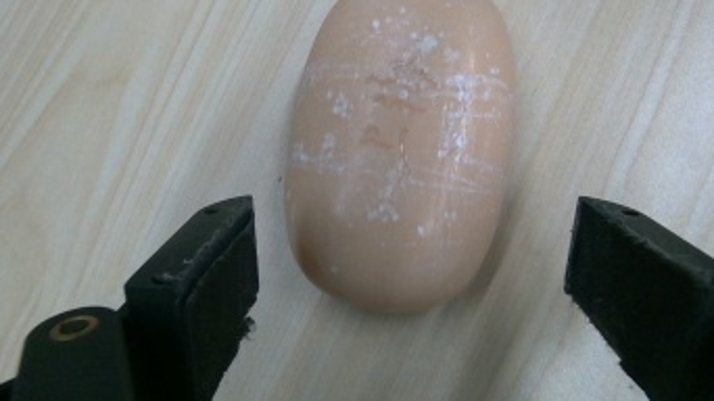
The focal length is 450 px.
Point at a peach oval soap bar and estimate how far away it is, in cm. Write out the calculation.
Location: (401, 132)
Endpoints: (292, 126), (509, 158)
Size in pixels = sqrt((509 - 292)**2 + (158 - 126)**2) = 219 px
Real size ~ 5.7 cm
Distance from the camera = focal length * real size / size in pixels = 450 * 5.7 / 219 = 11.7 cm
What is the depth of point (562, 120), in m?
0.131
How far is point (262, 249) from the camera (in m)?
0.139
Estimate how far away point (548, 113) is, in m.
0.132
